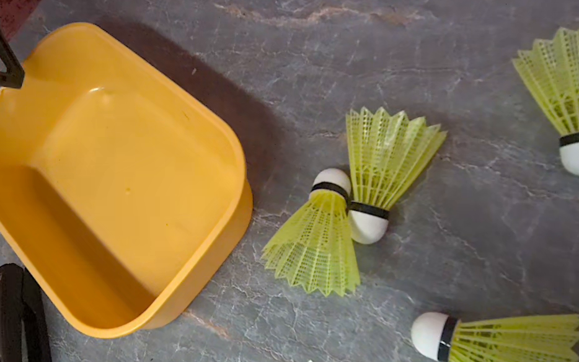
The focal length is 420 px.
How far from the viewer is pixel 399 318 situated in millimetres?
282

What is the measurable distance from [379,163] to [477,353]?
0.383 feet

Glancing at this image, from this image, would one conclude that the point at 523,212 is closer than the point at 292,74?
Yes

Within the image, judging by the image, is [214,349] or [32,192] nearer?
[214,349]

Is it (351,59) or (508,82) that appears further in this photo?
(351,59)

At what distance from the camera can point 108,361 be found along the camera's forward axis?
304 millimetres

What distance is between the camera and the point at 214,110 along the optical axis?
1.224ft

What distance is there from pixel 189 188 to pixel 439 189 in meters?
0.190

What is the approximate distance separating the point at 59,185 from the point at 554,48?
0.394 meters

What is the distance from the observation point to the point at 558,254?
0.924 ft

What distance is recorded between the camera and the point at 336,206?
28.8 centimetres

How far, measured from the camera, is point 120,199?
14.02 inches

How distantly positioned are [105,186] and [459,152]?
0.942 ft

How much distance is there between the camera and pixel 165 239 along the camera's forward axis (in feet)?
1.093

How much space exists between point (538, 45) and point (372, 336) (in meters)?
0.200

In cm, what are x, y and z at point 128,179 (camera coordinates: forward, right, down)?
(36.2, -14.6, -0.1)

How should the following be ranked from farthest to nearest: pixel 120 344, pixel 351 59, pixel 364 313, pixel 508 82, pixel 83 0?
pixel 83 0, pixel 351 59, pixel 508 82, pixel 120 344, pixel 364 313

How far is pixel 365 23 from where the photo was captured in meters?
0.374

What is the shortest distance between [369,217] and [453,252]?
2.36 inches

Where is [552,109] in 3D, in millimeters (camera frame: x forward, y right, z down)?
(295, 159, -38)

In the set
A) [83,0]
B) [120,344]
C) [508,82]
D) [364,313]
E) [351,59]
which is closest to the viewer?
[364,313]

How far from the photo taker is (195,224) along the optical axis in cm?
33.4

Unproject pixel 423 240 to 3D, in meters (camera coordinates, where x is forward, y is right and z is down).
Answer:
(0.299, 0.088, 0.040)
